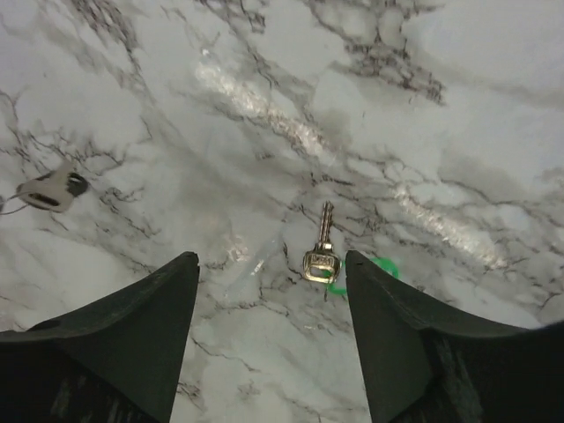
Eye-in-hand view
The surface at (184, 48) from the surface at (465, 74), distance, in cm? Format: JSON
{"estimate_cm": 18.1}
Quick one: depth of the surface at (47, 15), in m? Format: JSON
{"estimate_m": 0.242}
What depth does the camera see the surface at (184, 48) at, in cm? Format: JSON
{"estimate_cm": 23.1}
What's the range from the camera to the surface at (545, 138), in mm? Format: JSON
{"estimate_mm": 206}
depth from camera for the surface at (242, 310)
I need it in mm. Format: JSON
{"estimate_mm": 243}
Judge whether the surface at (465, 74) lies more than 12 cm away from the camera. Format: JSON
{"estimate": true}
